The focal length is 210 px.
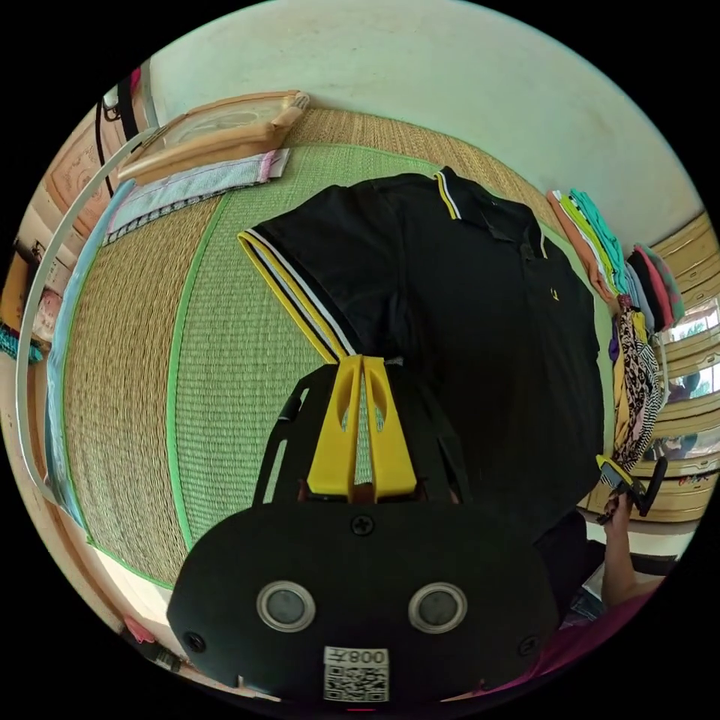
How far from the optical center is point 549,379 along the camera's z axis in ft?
0.845

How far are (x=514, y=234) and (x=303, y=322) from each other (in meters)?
0.428

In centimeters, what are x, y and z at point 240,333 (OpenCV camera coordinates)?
(-11.7, -3.2, 18.1)

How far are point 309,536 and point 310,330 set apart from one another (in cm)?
17.2

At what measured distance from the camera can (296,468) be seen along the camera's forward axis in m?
0.065

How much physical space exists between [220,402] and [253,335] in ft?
0.232

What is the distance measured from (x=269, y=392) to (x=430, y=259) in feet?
0.755

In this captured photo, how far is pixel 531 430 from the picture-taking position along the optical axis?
0.235 m

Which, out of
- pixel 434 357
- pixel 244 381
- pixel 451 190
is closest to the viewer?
pixel 244 381

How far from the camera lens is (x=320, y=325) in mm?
191

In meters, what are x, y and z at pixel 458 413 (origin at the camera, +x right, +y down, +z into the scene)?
(0.105, 0.051, 0.213)

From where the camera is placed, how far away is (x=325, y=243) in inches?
7.93

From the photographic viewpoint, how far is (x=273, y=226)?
0.632 ft

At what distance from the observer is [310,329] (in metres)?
0.193

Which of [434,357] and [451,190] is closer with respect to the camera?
[434,357]

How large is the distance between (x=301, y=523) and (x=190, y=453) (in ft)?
0.616

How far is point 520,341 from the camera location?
24.8cm

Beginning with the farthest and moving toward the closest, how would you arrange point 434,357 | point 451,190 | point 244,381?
point 451,190 → point 434,357 → point 244,381

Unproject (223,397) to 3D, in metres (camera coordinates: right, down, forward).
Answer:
(-0.128, 0.028, 0.169)

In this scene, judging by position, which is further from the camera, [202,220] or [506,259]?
[506,259]

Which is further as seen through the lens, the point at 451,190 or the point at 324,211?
the point at 451,190

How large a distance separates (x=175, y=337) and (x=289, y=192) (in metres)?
0.232

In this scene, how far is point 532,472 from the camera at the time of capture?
0.228 metres
